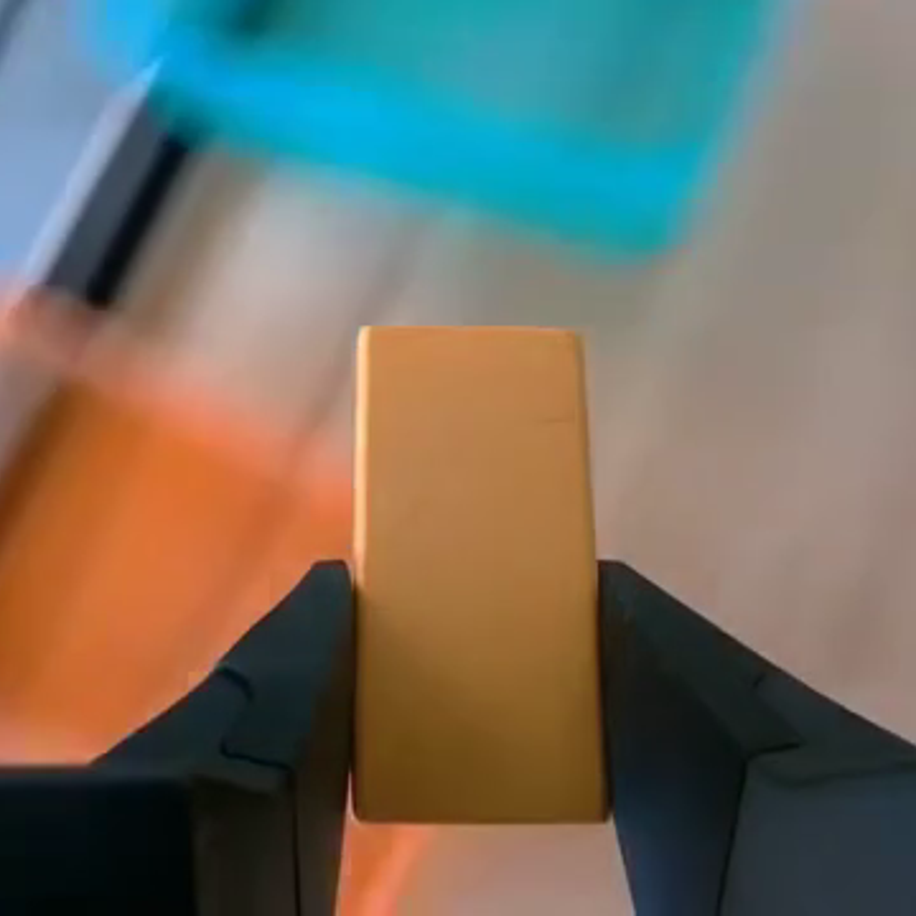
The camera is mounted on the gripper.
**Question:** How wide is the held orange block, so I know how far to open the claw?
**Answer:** about 2.7cm

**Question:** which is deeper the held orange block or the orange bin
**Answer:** the orange bin

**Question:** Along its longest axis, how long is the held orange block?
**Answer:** about 5.6cm

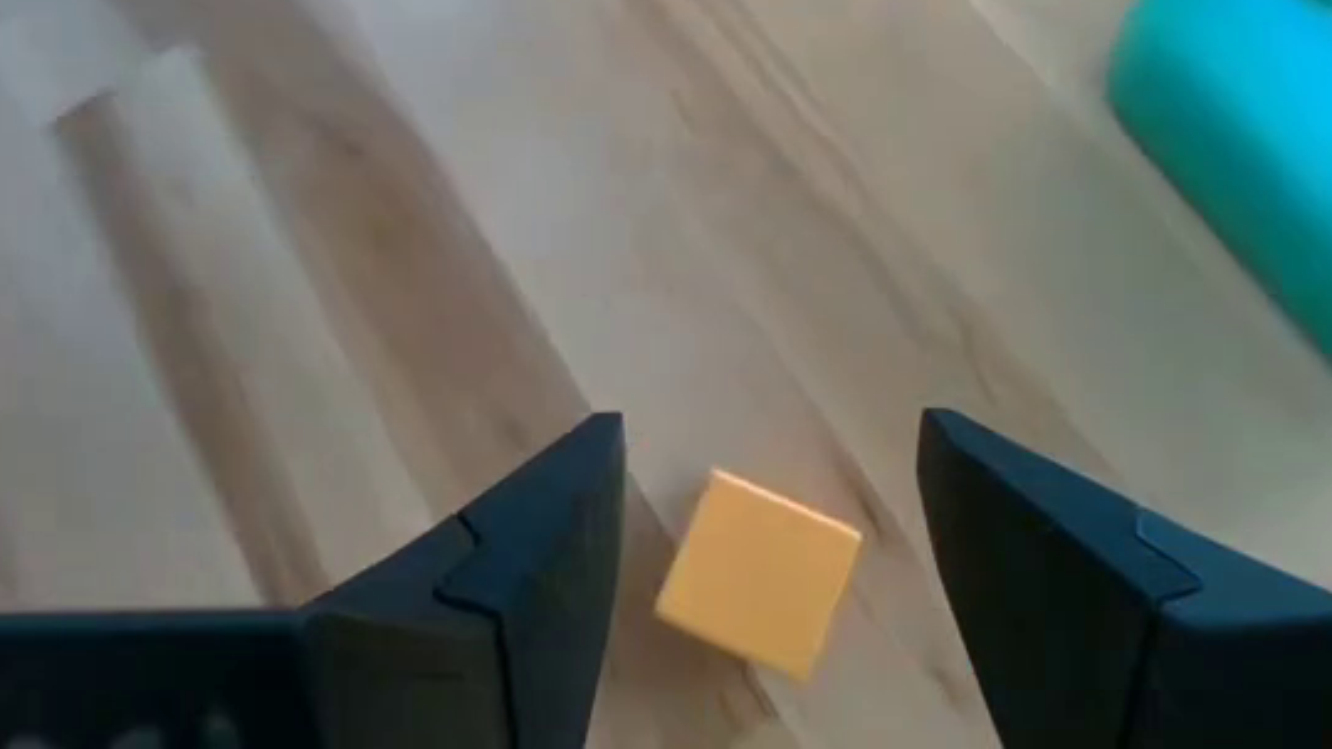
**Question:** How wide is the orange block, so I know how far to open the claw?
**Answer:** about 3.0cm

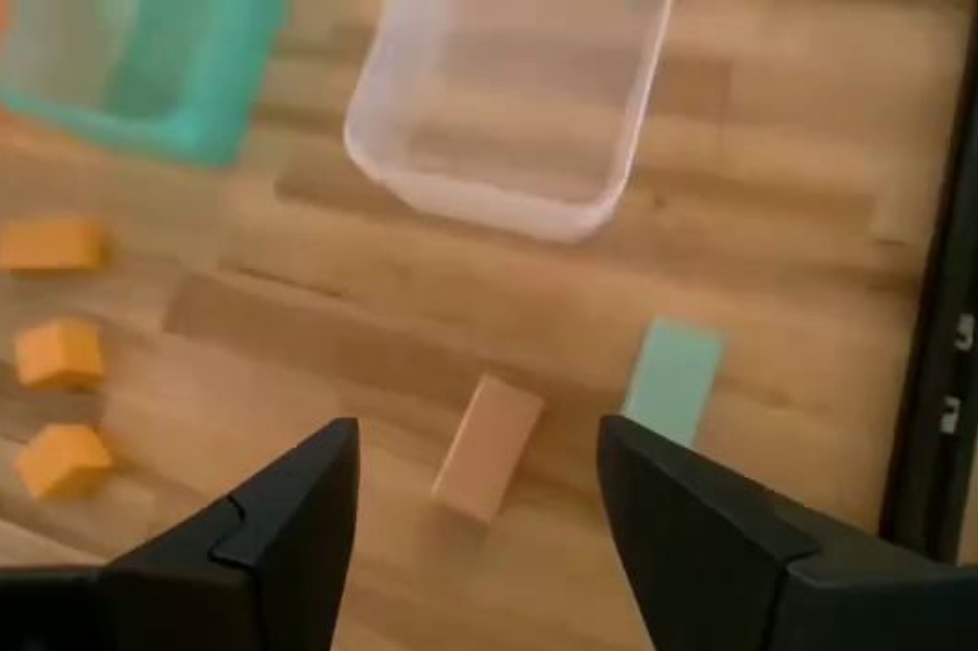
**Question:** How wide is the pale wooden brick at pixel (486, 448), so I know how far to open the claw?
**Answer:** about 3.1cm

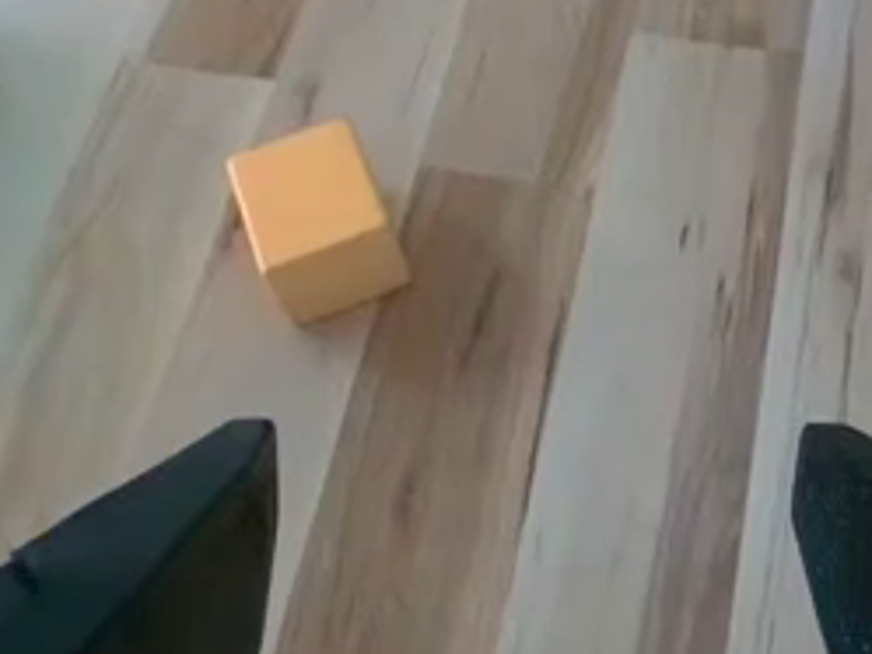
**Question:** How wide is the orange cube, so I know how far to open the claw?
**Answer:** about 3.0cm

